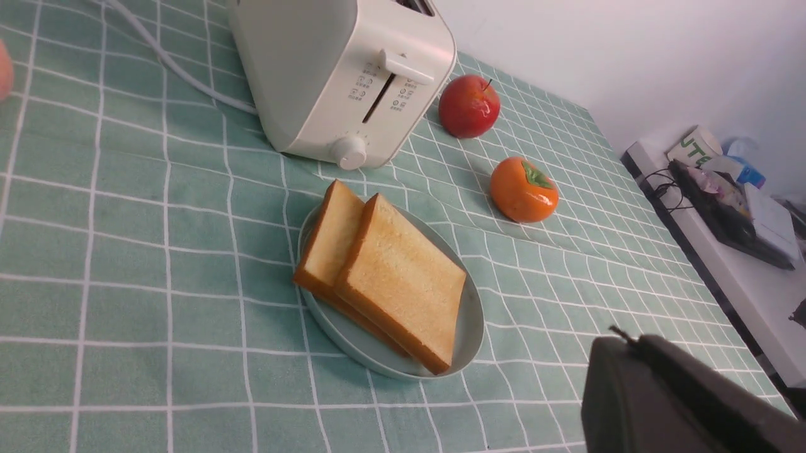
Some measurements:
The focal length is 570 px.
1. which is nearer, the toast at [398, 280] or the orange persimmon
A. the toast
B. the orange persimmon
A
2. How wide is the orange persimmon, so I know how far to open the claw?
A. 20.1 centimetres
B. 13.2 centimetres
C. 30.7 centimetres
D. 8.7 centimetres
D
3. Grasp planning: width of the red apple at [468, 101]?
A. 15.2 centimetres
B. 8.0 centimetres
B
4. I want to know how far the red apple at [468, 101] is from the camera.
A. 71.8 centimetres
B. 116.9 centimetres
A
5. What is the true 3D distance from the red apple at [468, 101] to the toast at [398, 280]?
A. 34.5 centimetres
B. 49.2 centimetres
A
